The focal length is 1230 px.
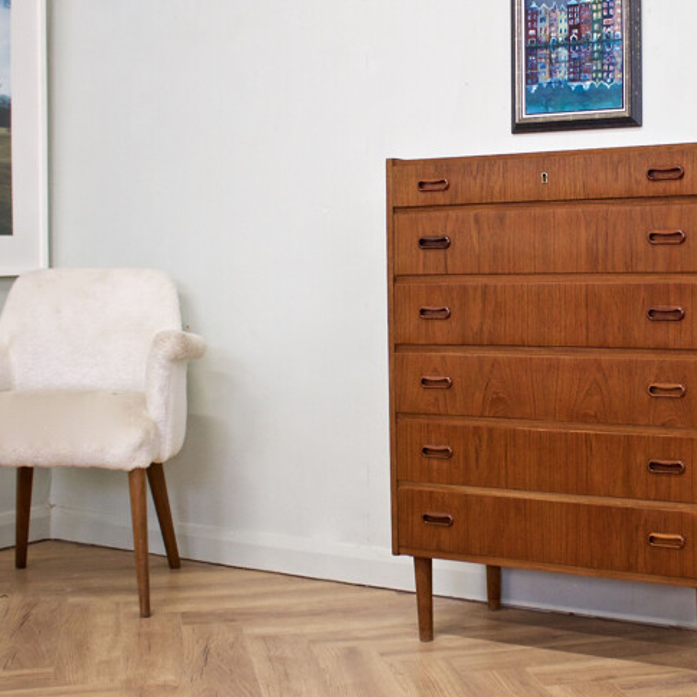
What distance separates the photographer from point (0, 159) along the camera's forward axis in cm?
406

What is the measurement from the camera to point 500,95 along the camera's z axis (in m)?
3.32

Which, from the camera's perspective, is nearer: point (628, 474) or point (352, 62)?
point (628, 474)

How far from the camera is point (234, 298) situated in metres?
3.87

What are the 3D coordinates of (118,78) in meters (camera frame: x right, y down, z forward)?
(-0.76, -0.89, 4.08)

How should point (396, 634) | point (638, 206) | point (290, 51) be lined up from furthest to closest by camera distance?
point (290, 51)
point (396, 634)
point (638, 206)

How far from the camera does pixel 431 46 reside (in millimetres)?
3424

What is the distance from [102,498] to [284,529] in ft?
2.50

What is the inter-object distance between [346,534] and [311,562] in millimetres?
142

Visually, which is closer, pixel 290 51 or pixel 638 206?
pixel 638 206

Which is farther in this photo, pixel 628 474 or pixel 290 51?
pixel 290 51

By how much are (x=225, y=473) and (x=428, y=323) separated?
1.22 metres

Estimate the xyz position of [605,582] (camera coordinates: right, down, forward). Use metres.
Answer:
(0.67, 0.61, 3.22)

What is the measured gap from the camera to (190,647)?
3040 millimetres

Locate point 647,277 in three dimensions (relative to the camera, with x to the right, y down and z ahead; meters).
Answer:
(0.65, -0.16, 2.66)

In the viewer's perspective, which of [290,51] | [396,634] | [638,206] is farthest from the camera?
[290,51]

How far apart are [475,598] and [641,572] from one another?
794 millimetres

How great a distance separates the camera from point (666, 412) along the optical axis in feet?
8.69

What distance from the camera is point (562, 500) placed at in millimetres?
2786

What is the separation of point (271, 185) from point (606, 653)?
5.61 ft

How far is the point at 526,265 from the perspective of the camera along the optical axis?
9.19 feet

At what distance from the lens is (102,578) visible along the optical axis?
373 centimetres

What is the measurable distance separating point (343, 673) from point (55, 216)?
6.99 feet
